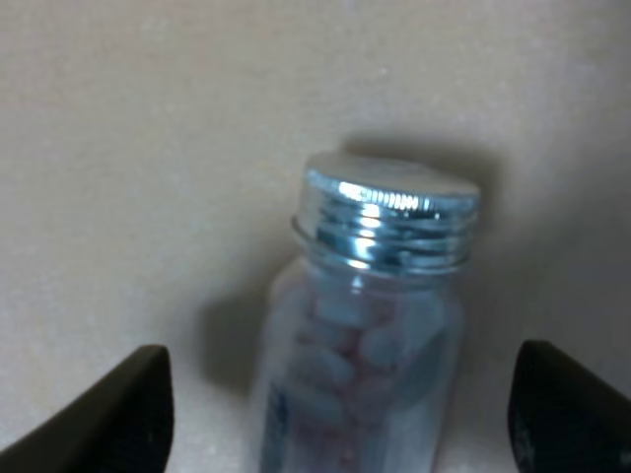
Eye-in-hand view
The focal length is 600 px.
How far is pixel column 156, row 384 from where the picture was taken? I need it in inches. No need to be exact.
roughly 4 inches
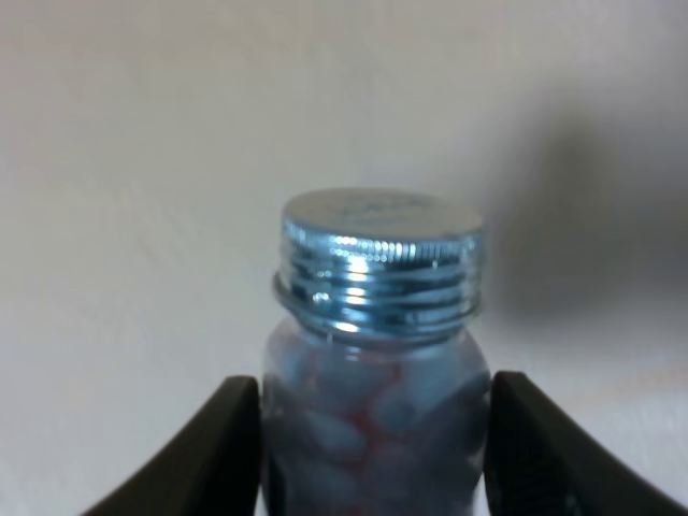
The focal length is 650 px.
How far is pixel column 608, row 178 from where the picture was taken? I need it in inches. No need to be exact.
roughly 8 inches
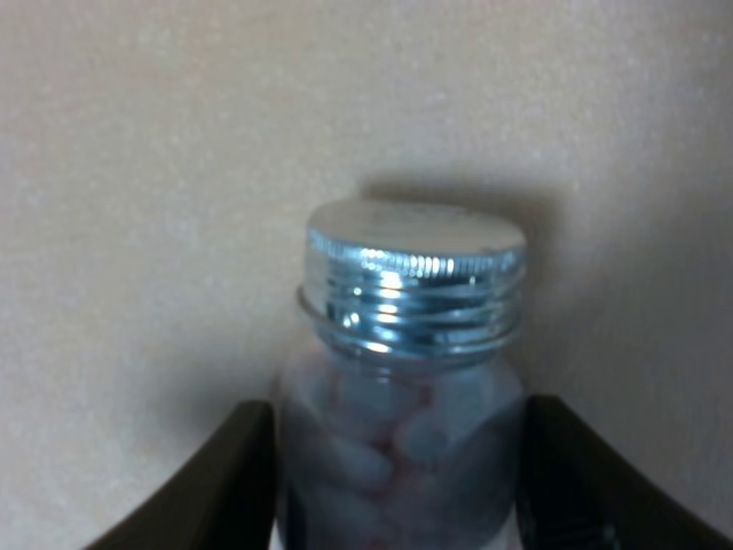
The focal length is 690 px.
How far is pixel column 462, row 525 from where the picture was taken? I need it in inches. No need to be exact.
roughly 4 inches
